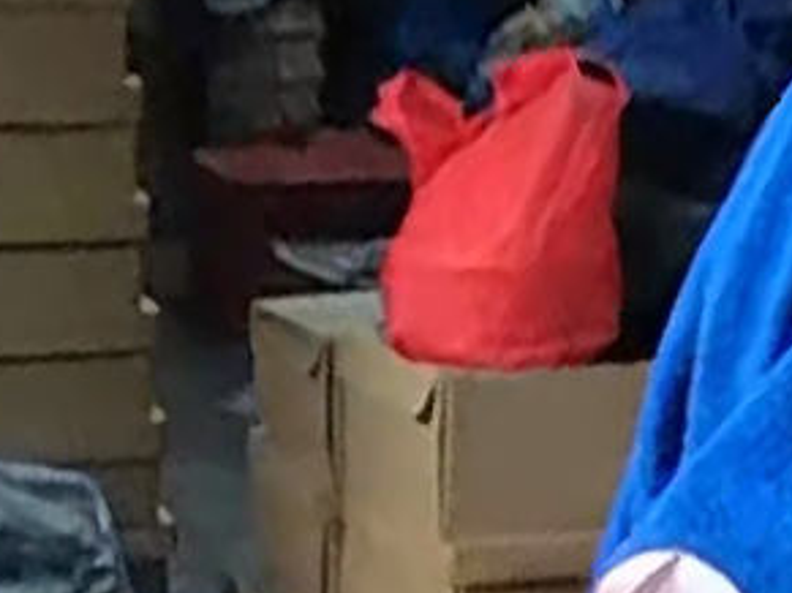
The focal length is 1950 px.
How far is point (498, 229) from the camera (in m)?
1.130
